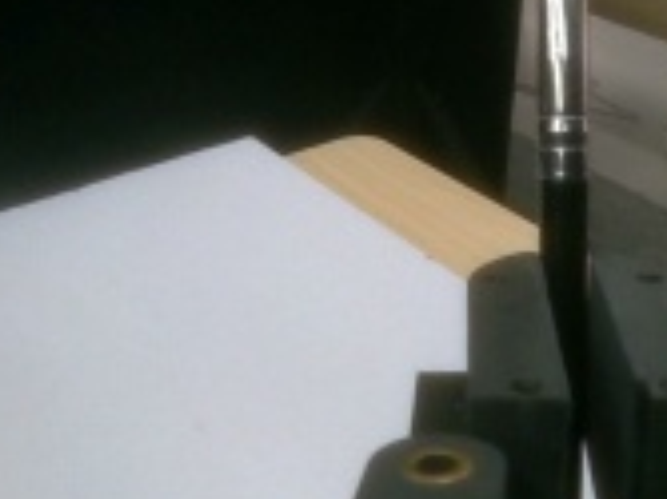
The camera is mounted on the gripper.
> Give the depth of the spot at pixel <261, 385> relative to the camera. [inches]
Roughly 16.0 inches
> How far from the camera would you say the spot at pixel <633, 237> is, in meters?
Roughly 1.794 meters
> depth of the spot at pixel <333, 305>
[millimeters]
Roughly 456 millimeters
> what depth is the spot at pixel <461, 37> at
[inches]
Roughly 54.0 inches
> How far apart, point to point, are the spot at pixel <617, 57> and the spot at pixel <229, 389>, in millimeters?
Roughly 2237 millimeters
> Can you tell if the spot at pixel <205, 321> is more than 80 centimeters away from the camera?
No
